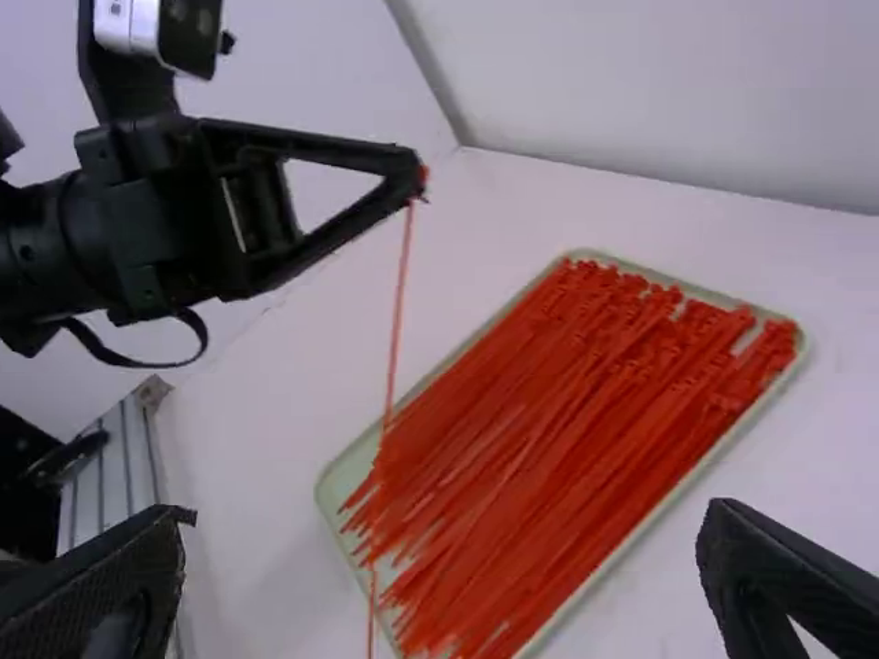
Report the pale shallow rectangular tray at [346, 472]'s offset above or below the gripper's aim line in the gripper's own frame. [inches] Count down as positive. 10.7
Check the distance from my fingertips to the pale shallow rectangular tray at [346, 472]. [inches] 17.5
